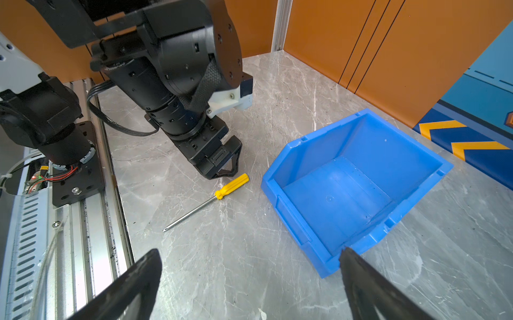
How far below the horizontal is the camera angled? 49°.
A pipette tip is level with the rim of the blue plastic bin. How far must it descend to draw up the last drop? 11 cm.
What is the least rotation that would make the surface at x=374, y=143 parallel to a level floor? 87°.
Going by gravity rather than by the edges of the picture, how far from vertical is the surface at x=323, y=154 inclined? 0°.
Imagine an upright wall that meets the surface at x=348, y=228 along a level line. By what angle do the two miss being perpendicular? 2°.
